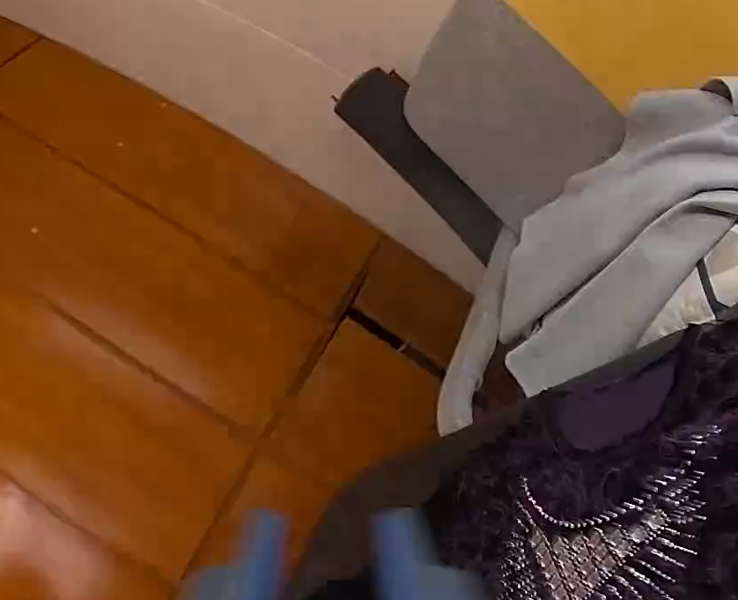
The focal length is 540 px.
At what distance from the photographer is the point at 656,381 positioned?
0.397 meters

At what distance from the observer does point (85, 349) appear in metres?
1.100

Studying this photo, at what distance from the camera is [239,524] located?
1.087 m

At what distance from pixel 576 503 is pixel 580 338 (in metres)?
0.388

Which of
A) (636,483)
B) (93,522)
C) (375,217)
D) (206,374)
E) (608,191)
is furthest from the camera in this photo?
(375,217)

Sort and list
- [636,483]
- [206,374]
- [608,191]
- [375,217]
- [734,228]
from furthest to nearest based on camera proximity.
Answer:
[375,217] → [206,374] → [608,191] → [734,228] → [636,483]

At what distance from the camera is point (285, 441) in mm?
1227

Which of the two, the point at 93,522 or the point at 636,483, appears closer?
the point at 636,483

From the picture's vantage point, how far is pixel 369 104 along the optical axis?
1229 mm

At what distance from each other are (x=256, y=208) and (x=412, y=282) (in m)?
0.500

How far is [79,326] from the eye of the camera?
1.118m

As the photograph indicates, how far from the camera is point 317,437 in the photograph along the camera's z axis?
126.9cm

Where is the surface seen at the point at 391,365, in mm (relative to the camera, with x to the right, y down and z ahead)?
(60, 173, 1451)

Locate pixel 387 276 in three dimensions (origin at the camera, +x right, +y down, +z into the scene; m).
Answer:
(0.052, -0.069, 1.587)

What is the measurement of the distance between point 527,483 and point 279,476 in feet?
2.683

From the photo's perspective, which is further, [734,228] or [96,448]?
[96,448]

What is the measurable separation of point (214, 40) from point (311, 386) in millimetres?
968

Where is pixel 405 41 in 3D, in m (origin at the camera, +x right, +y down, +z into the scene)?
(0.092, -0.601, 1.168)

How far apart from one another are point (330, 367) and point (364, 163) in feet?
1.874

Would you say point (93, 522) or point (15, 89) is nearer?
point (93, 522)

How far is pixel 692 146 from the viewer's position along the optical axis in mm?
637

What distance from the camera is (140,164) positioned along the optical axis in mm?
1390

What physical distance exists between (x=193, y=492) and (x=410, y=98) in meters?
0.963
